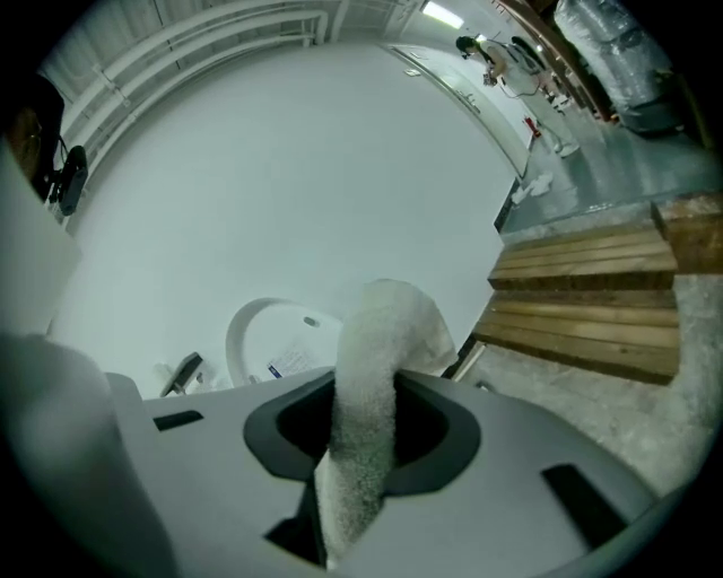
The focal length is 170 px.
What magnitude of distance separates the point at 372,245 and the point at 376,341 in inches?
26.97

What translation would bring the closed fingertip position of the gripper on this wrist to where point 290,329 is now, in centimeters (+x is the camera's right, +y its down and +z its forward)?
(-21.4, 7.6, 38.6)

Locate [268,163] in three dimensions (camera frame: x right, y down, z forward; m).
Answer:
(-0.425, -0.557, 0.610)

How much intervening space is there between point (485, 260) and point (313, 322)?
105.8cm

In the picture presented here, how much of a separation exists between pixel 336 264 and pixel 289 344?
35.8 centimetres

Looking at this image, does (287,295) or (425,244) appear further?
(425,244)

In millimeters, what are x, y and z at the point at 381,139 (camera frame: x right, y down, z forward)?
(101, -816, 768)

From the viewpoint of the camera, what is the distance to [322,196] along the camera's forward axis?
0.678m

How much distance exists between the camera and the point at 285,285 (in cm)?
63.3

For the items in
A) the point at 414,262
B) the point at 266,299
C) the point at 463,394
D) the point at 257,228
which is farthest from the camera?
the point at 414,262

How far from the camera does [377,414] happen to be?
0.243 feet

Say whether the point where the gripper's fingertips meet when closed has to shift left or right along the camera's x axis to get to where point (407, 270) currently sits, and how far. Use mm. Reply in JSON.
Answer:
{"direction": "right", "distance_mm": 215}

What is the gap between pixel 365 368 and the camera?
0.267ft

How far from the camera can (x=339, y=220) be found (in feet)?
2.290

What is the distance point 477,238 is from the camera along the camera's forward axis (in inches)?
36.39

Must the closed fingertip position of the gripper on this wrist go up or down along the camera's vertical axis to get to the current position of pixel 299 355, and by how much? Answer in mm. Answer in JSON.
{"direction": "down", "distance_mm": 155}

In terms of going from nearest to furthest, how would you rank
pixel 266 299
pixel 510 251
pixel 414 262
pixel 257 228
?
pixel 266 299 < pixel 257 228 < pixel 414 262 < pixel 510 251

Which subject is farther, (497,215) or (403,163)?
(497,215)

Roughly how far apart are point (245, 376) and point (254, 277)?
0.362 meters

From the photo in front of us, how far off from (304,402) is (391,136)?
118.6 centimetres

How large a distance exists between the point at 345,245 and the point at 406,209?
1.209 feet

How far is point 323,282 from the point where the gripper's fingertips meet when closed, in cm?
59.3

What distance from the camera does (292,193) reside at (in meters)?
0.641

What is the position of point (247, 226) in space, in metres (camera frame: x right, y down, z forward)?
(-0.463, -0.245, 0.592)

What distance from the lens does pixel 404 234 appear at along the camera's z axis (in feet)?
2.575

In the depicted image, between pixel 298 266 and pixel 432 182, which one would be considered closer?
pixel 298 266

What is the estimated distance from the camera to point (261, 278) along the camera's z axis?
607 millimetres
